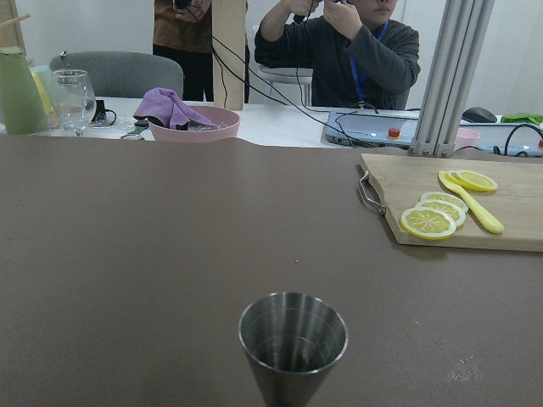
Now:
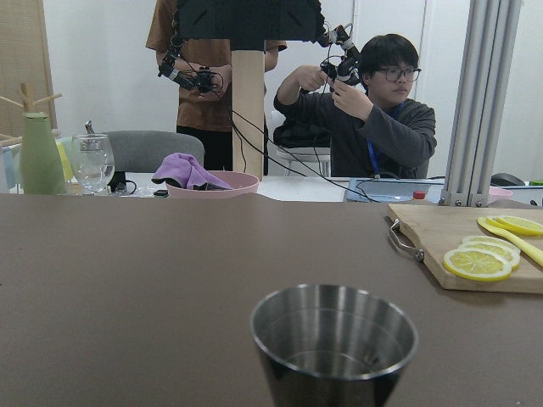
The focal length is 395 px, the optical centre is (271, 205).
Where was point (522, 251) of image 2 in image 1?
[469, 209]
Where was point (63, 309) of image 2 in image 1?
[71, 264]
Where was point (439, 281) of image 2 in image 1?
[395, 236]
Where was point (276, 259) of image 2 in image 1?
[256, 212]
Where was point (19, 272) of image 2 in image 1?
[24, 226]
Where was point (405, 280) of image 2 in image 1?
[366, 234]
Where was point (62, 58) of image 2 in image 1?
out of view
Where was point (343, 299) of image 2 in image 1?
[304, 303]
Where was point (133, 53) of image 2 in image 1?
out of view
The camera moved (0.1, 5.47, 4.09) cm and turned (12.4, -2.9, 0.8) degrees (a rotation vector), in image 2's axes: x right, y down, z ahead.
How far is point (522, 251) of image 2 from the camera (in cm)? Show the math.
Same point in image 1: (469, 209)
Lens distortion: small
Without the rotation = (469, 209) rotated by (-12.4, 2.9, -0.8) degrees = (501, 294)
Parallax in y = 294 - 251 = 43 px
Pixels from centre = 294 - 205 = 89 px
Depth = (focal length * move down - pixels from centre * move ahead) / parallax = (395 * 5.47 - 89 * 4.09) / 43 = (2160.65 - 364.01) / 43 = 1796.64 / 43 = 41.8 cm
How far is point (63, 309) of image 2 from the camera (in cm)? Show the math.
Same point in image 1: (71, 264)
Lens distortion: small
Without the rotation = (71, 264) rotated by (-12.4, 2.9, -0.8) degrees = (86, 356)
Parallax in y = 356 - 309 = 47 px
Pixels from centre = 356 - 205 = 151 px
Depth = (focal length * move down - pixels from centre * move ahead) / parallax = (395 * 5.47 - 151 * 4.09) / 47 = (2160.65 - 617.59) / 47 = 1543.06 / 47 = 32.8 cm
